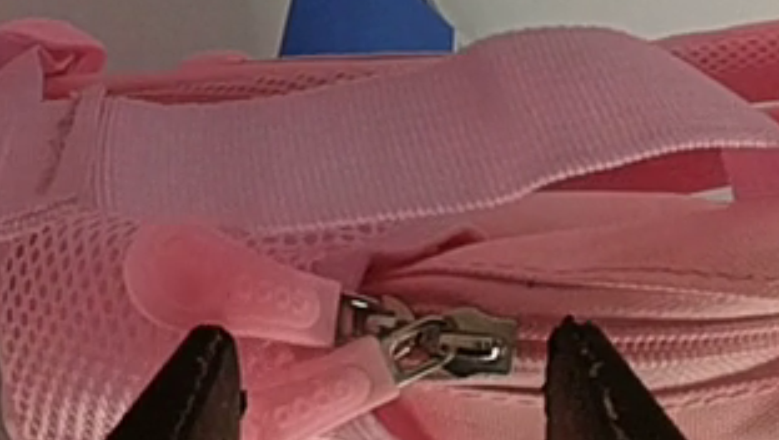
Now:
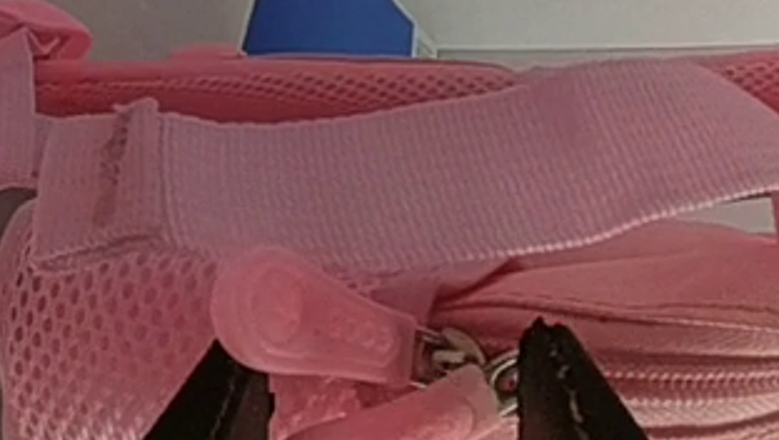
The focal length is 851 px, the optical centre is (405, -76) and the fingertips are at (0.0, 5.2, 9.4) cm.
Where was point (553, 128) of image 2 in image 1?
[470, 96]
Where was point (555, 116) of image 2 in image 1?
[472, 85]
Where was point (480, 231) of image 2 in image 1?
[394, 195]
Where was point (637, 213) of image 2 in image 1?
[545, 173]
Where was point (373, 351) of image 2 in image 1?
[288, 312]
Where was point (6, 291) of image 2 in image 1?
out of view
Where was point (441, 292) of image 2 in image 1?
[377, 262]
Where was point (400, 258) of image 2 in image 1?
[316, 223]
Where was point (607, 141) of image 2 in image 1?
[520, 106]
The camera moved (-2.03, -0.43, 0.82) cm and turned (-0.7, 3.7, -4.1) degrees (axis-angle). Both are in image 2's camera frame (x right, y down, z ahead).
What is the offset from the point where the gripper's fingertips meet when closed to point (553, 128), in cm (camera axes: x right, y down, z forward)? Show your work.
Match in image 1: (470, 96)
Lens distortion: small
Corrected for the turn = (470, 96) rotated by (0.7, -3.7, 4.1) degrees = (403, 87)
Parallax in x = 403 - 553 = -150 px
Pixels from centre = 403 - 405 = -2 px
Depth = (focal length * move right - pixels from centre * move ahead) / parallax = (851 * (-2.03) - (-2) * 0.82) / (-150) = (-1727.53 - (-1.64)) / (-150) = -1725.89 / (-150) = 11.5 cm
Right of the camera = (x - centre x) * depth / focal length = (553 - 405) * 11.5 / 851 = 2.0 cm
Down from the camera = (y - centre y) * depth / focal length = (128 - (-76)) * 11.5 / 851 = 2.8 cm
From the fingertips = (right, down, depth) - fingertips = (2.0, 2.8, 11.5) - (0.0, 5.2, 9.4) = (2.0, -2.4, 2.1) cm
Between the fingers? no
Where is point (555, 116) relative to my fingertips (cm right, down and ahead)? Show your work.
Match in image 1: (472, 85)
Lens distortion: small
Corrected for the turn = (472, 85) rotated by (0.7, -3.7, 4.1) degrees = (406, 76)
Parallax in x = 406 - 555 = -149 px
Pixels from centre = 406 - 405 = 1 px
Depth = (focal length * move right - pixels from centre * move ahead) / parallax = (851 * (-2.03) - 1 * 0.82) / (-149) = (-1727.53 - 0.82) / (-149) = -1728.35 / (-149) = 11.6 cm
Right of the camera = (x - centre x) * depth / focal length = (555 - 405) * 11.6 / 851 = 2.0 cm
Down from the camera = (y - centre y) * depth / focal length = (116 - (-76)) * 11.6 / 851 = 2.6 cm
From the fingertips = (right, down, depth) - fingertips = (2.0, 2.6, 11.6) - (0.0, 5.2, 9.4) = (2.0, -2.6, 2.2) cm
Between the fingers? no
